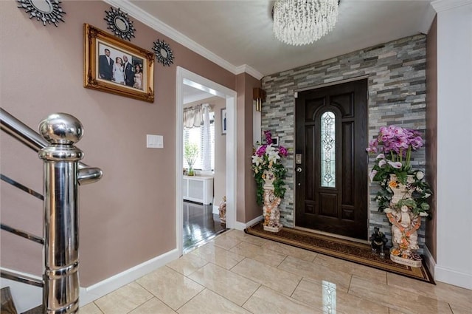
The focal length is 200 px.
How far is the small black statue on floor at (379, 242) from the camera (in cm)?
237.5
